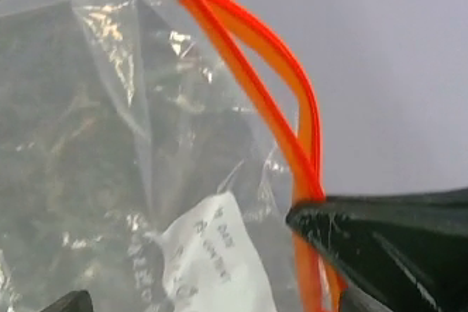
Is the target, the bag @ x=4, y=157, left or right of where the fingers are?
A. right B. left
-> B
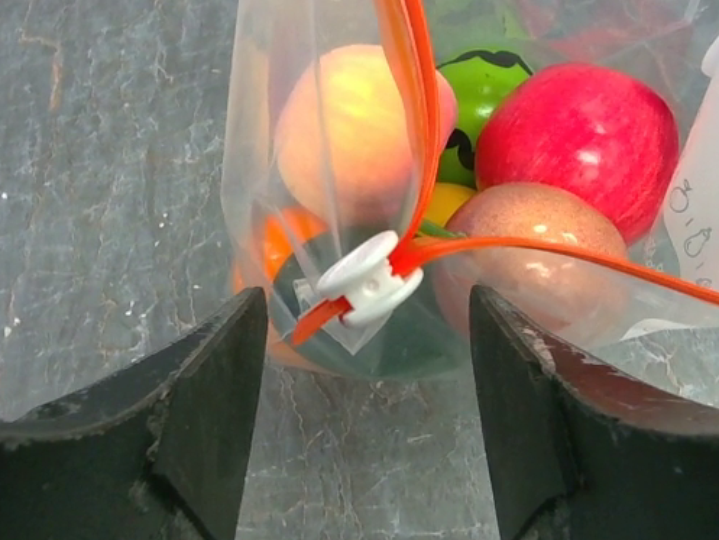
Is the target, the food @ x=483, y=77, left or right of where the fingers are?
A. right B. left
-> A
